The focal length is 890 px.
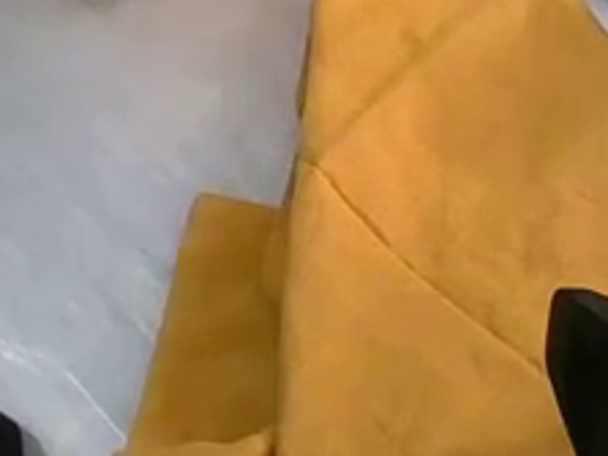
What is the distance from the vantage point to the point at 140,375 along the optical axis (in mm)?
328

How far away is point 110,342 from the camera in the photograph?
1.091 feet

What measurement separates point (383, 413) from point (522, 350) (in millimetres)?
48

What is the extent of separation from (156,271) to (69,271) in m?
0.035

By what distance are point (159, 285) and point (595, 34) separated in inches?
7.35

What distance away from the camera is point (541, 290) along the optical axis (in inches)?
11.56

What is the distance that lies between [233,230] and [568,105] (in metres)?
0.130

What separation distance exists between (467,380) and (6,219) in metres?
0.191

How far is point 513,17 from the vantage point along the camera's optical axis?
34.1 cm

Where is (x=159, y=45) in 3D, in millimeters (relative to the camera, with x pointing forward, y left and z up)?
(385, 65, 81)

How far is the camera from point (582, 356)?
4.10 inches

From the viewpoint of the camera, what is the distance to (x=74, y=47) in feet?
1.260

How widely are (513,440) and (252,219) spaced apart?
5.03 inches

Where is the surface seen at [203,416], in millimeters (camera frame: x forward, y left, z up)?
(310, 36, -65)

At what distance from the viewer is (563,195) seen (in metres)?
0.306

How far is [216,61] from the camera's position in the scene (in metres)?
0.382

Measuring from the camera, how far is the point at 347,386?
0.907 ft

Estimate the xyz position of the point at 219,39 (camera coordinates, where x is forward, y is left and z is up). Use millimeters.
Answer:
(386, 38, 83)
